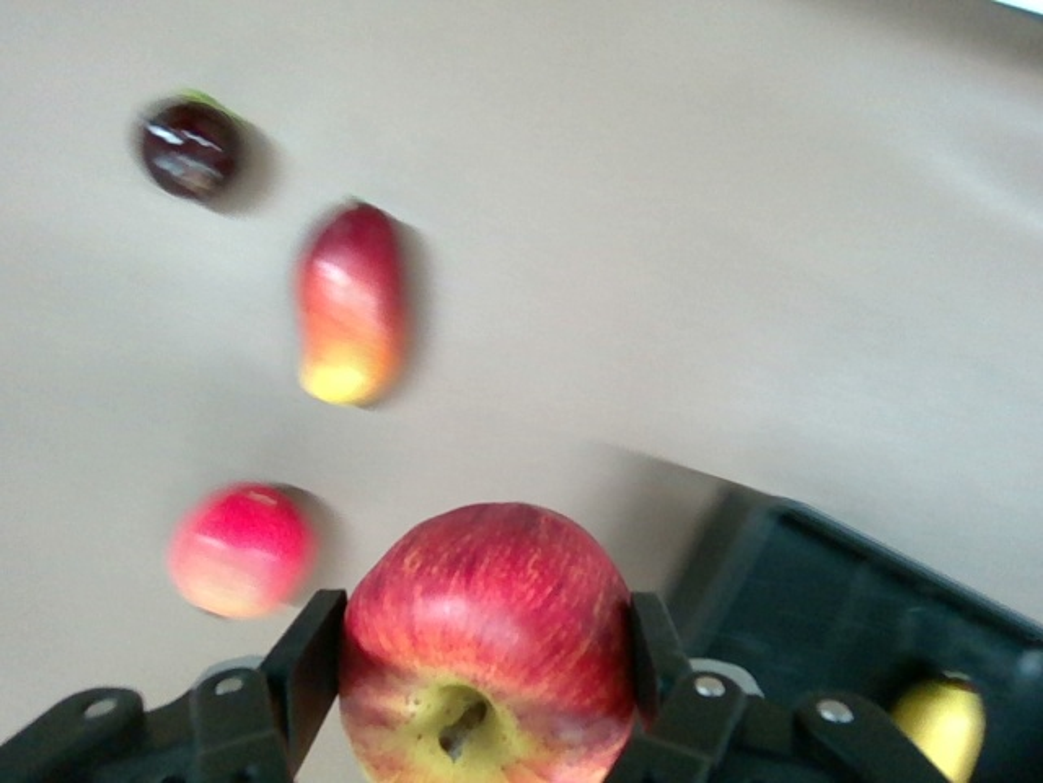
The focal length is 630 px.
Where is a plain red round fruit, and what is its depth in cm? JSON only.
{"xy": [243, 548], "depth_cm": 36.7}
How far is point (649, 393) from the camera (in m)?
0.407
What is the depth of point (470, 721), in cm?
13.9
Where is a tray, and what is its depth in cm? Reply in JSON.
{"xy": [817, 596], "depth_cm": 40.7}
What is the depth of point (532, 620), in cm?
12.9
